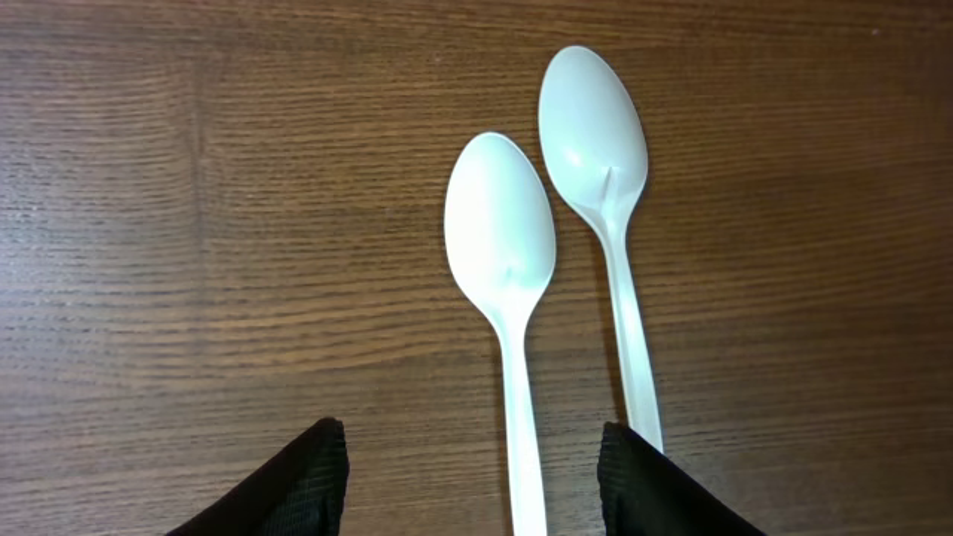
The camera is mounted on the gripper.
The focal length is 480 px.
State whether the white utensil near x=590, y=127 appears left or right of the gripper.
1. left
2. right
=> 2.
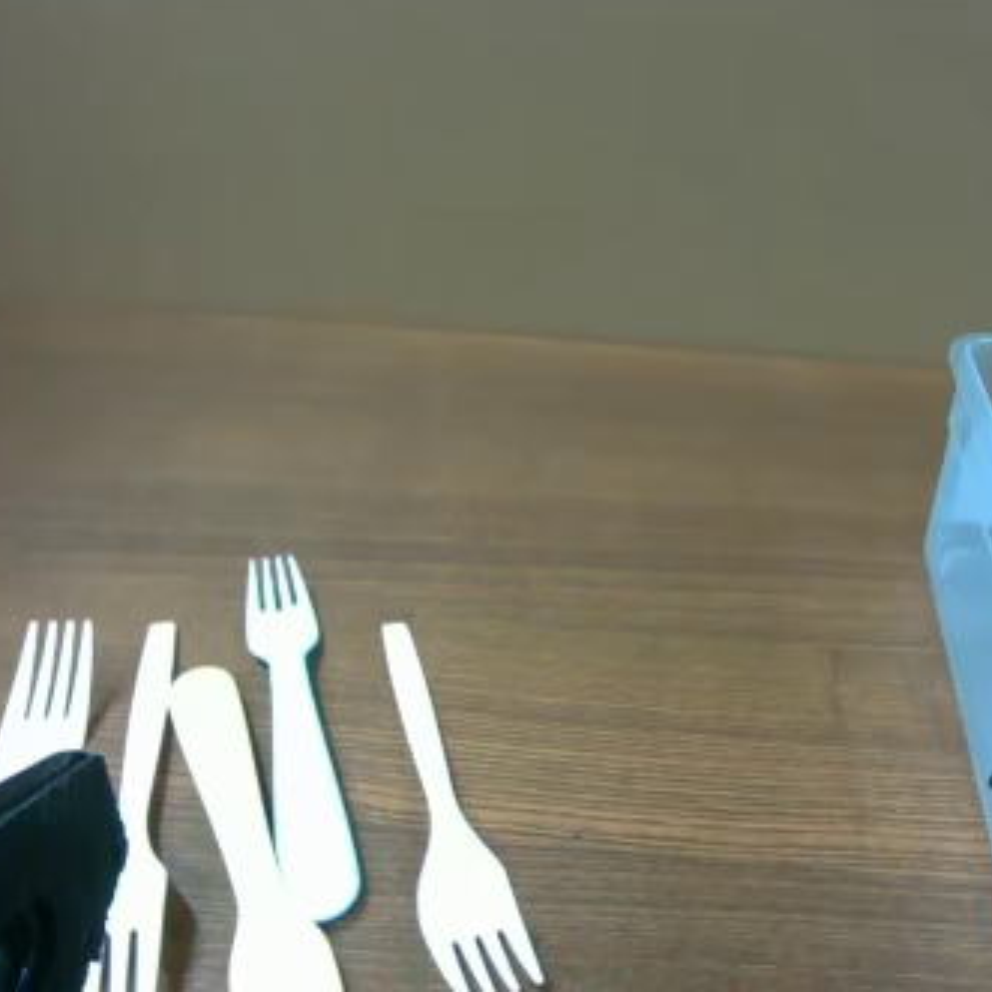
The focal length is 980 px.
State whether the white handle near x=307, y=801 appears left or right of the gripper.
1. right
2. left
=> 2.
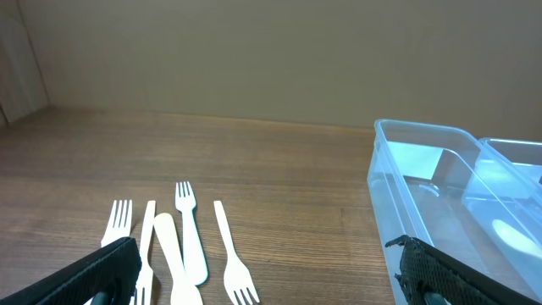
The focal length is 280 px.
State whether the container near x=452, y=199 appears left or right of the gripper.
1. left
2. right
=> 2.
